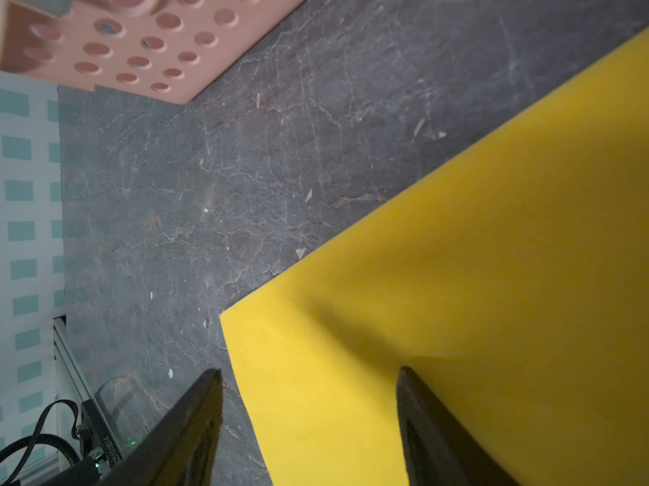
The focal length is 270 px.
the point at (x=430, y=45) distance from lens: 84 millimetres
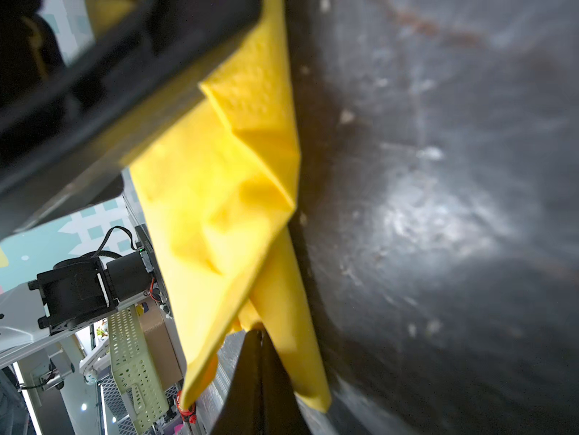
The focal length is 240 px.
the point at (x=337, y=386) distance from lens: 74 millimetres
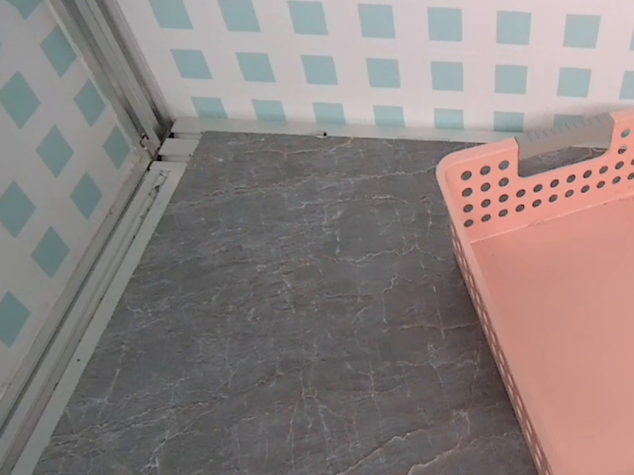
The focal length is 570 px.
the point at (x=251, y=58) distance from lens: 575 millimetres
